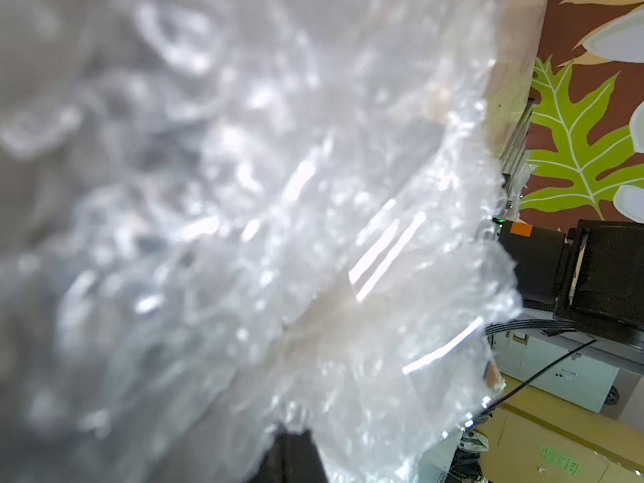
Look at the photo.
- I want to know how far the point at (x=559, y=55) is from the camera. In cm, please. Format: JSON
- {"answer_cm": 52.5}
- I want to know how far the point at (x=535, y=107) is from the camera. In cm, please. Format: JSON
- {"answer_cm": 56.9}
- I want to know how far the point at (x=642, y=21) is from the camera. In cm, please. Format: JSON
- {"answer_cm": 47.2}
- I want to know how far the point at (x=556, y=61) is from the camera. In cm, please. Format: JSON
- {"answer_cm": 52.9}
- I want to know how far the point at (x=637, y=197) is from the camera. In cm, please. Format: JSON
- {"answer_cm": 56.6}
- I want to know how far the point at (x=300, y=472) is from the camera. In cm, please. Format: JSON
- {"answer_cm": 7.2}
